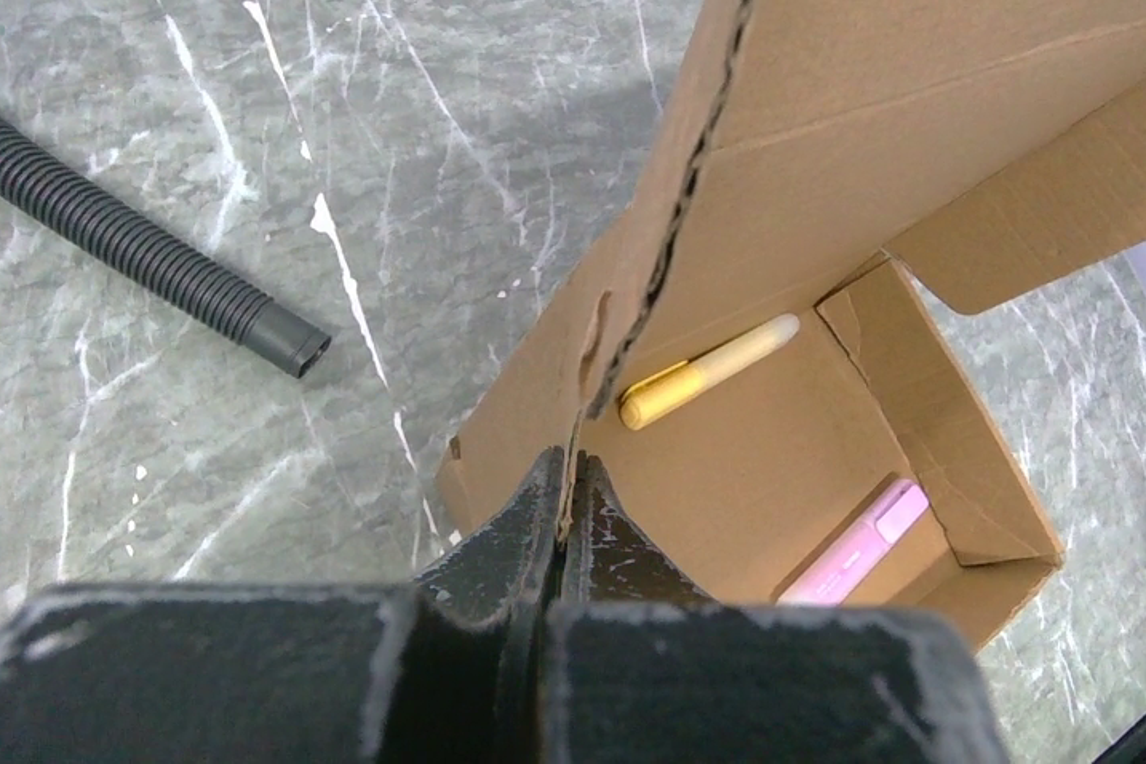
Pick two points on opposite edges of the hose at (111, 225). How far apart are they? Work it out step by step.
True size ≈ 2.3 cm
Edges: (91, 254), (125, 206)
Size in the image = √((125 - 91)² + (254 - 206)²) = 59 px
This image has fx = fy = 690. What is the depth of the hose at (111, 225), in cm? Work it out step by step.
Depth = focal length × true size / size in the image = 690 × 2.3 / 59 = 26.9 cm
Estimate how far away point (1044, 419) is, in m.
0.47
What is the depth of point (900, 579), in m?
0.38
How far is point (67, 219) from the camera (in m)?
0.27
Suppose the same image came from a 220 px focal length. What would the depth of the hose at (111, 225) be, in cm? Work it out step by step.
Depth = focal length × true size / size in the image = 220 × 2.3 / 59 = 8.6 cm
